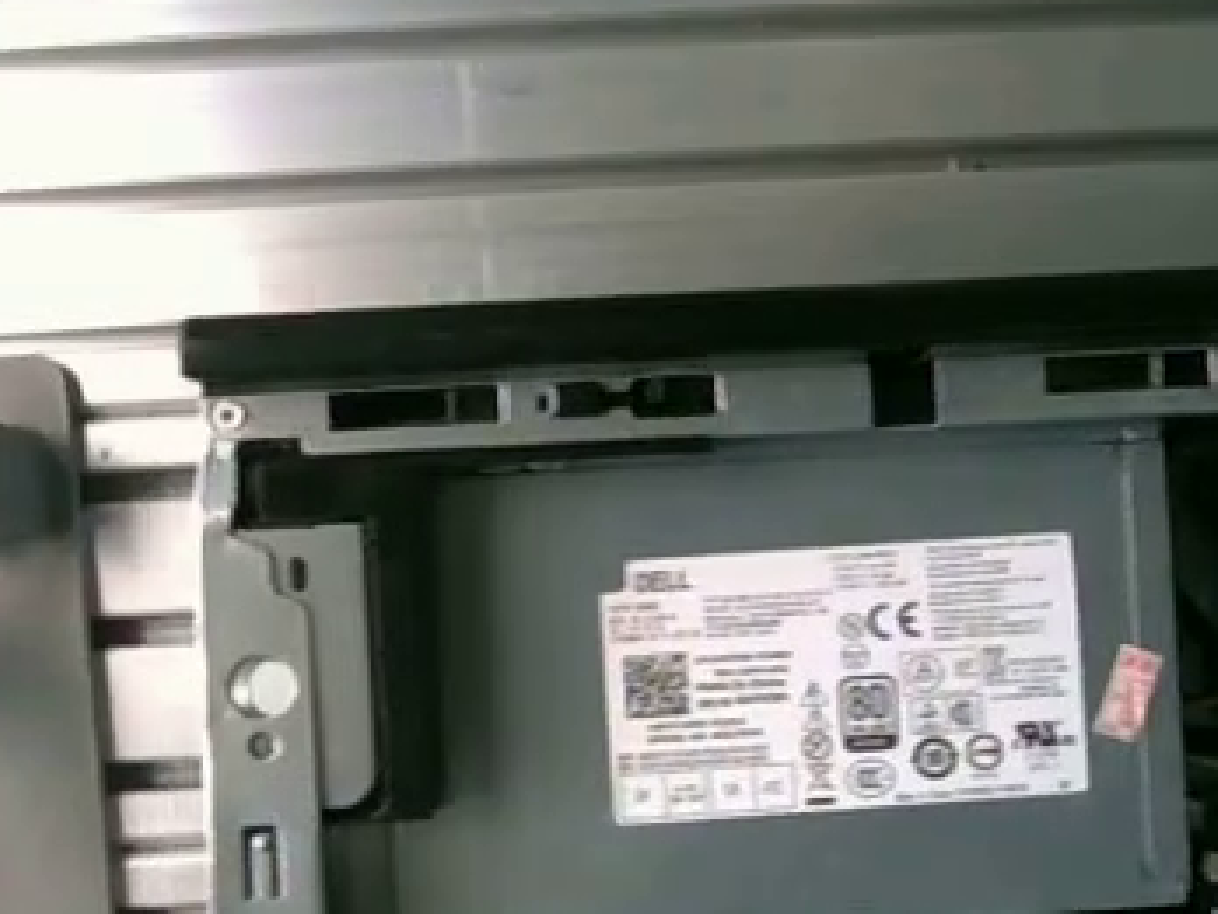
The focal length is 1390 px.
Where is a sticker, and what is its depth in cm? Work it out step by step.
Position in the image: (880, 674)
Edge pixels: (606, 695), (1081, 663)
Size in pixels = √((1081 - 606)² + (695 - 663)²) = 476 px
Actual size ≈ 7.8 cm
Distance = focal length · actual size / size in pixels = 1390 · 7.8 / 476 = 22.8 cm
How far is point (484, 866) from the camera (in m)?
0.22
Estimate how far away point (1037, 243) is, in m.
0.38
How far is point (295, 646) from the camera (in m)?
0.21
